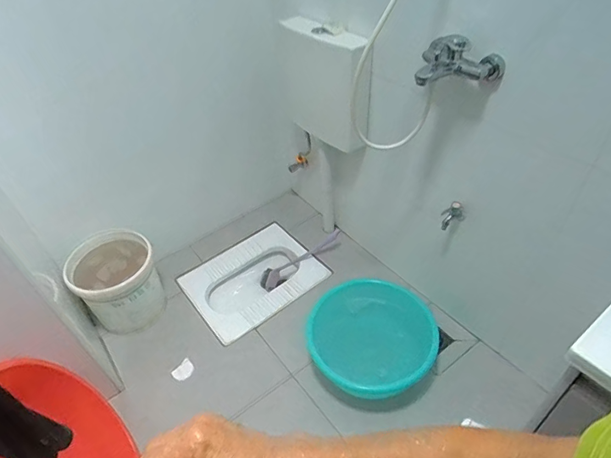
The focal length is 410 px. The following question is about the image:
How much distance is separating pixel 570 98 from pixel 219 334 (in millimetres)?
1353

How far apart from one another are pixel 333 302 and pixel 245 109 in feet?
3.30

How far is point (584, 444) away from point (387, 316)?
47.65 inches

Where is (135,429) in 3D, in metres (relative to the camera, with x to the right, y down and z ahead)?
(-0.560, 0.660, 1.359)

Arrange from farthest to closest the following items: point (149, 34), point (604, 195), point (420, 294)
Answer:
point (149, 34), point (420, 294), point (604, 195)

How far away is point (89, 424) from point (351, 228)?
1.19 metres

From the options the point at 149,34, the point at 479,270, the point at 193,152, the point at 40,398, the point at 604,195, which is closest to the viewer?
the point at 604,195

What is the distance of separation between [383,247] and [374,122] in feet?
1.99

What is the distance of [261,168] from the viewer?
2.06m

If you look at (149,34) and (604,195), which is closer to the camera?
(604,195)

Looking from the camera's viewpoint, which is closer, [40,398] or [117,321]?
[40,398]

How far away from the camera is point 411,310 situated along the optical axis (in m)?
1.48

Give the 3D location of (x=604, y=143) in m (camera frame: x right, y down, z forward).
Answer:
(0.514, -0.147, 0.711)

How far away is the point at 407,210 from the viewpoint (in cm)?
150.2

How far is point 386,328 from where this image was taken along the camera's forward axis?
1467mm

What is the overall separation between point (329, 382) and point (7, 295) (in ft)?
3.20

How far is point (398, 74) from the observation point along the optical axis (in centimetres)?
114.0

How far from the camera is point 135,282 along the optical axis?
1.48 metres

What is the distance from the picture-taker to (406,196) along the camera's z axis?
1.45 m

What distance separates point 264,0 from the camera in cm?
155.4

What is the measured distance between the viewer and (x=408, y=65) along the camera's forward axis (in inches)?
42.98

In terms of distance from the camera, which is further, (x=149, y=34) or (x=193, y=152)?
(x=193, y=152)

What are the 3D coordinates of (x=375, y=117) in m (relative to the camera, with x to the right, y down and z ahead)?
(0.221, -0.351, 1.303)
